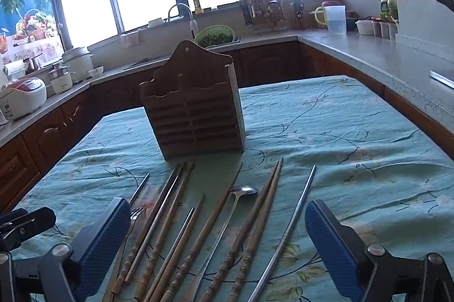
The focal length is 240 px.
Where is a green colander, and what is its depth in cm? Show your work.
Pixel: (215, 35)
Edge pixels: (194, 39), (234, 32)
Size in pixels = √((234 − 194)² + (39 − 32)²) = 41 px
Physical size ≈ 26.7 cm
Distance = focal length × physical size / size in pixels = 240 × 26.7 / 41 = 156.3 cm
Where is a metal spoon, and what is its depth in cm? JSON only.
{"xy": [244, 190], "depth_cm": 27.1}
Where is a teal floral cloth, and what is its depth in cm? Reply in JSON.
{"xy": [366, 148], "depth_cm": 28.1}
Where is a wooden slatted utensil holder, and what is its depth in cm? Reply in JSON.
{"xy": [198, 109], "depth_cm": 33.9}
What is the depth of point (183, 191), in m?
0.30
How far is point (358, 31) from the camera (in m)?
1.03
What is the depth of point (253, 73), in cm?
130.7
